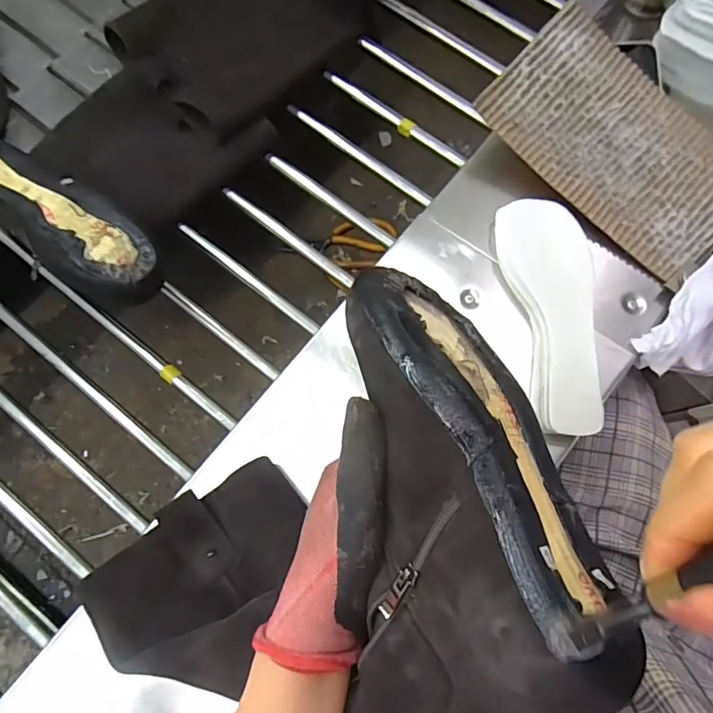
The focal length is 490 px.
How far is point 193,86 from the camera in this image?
572mm

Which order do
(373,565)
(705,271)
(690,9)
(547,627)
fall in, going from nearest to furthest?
(547,627) → (373,565) → (705,271) → (690,9)

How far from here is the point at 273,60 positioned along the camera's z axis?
592 millimetres

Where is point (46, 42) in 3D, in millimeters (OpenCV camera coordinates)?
(-370, -370, 670)

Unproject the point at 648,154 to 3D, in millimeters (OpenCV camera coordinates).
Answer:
(279, -187, 478)

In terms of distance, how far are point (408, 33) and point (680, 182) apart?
1.316ft

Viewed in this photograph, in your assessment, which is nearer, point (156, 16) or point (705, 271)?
point (705, 271)

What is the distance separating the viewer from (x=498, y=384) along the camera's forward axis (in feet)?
0.858

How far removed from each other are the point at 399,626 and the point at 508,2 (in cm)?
73.0

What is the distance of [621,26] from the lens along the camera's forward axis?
586 millimetres

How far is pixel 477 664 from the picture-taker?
199mm

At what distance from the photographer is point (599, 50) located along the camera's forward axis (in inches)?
19.41

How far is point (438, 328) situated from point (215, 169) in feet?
1.335

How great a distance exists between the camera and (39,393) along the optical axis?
2.349ft

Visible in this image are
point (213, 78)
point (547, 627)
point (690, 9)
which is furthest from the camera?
point (213, 78)

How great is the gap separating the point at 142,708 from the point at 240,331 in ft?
2.277

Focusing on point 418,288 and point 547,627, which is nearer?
point 547,627

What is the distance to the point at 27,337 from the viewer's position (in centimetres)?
53.5

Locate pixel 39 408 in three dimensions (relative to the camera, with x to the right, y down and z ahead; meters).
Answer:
(-0.438, 0.078, 0.706)

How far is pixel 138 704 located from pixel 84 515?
1.415 feet

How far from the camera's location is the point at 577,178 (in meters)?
0.479

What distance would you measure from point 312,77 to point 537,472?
0.553 meters

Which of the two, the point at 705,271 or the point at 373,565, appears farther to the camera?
the point at 705,271
